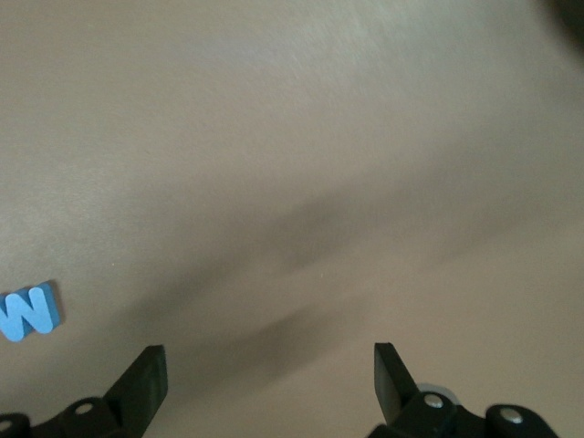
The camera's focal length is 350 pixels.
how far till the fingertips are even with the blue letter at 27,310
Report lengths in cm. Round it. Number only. 6
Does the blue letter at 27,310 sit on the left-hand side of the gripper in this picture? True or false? true
